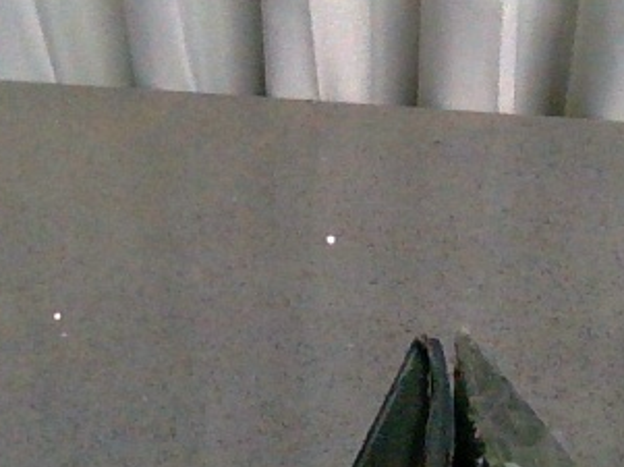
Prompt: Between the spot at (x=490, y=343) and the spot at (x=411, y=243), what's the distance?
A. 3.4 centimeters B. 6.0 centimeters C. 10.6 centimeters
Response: C.

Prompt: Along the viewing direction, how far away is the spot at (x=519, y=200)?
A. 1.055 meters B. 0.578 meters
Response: B.

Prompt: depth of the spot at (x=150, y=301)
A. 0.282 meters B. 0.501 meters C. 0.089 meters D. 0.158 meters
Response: B.

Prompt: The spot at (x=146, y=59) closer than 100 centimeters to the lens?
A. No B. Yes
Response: B.

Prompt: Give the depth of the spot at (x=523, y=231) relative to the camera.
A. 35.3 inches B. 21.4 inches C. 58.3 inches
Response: B.

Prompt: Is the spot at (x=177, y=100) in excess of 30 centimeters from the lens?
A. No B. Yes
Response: B.

